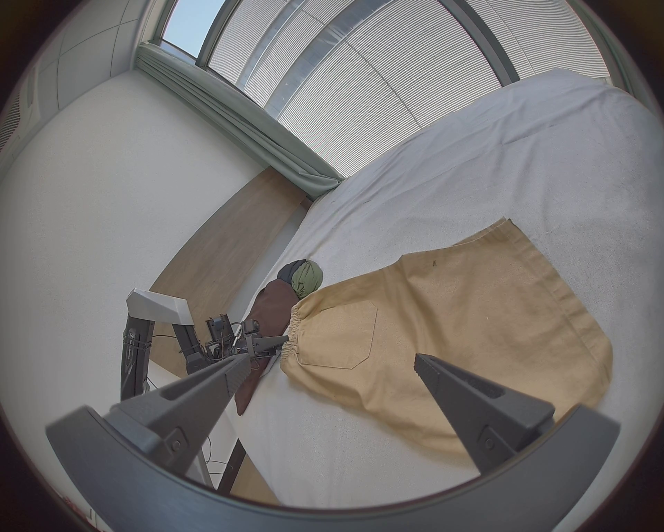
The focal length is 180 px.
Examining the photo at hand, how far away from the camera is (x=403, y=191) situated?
0.499 metres

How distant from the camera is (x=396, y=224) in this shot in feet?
1.367

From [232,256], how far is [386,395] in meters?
1.030

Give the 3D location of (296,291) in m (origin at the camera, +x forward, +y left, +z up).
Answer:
(0.552, 0.107, -0.077)

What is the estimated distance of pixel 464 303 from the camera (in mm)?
193

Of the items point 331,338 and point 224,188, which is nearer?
point 331,338

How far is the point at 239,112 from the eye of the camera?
3.049ft

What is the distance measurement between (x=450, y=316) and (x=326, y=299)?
0.241 metres

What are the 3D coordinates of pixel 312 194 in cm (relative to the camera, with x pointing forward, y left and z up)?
(135.4, 14.6, 56.6)

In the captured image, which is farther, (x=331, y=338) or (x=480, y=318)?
(x=331, y=338)

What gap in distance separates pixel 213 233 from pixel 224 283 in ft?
0.980

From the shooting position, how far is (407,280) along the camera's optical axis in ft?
0.814

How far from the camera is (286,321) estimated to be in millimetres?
477

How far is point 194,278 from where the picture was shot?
800mm

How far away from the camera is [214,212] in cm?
97.5

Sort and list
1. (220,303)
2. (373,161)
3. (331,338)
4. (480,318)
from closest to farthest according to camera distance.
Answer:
(480,318) → (331,338) → (220,303) → (373,161)

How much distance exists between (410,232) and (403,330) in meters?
0.217

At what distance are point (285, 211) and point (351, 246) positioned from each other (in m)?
0.923

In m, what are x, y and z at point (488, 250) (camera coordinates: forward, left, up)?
(0.199, -0.218, 0.023)

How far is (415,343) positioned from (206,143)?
5.511ft

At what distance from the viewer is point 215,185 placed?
1.018 m

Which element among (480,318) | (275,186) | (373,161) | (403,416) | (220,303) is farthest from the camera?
(275,186)

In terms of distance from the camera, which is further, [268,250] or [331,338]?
[268,250]
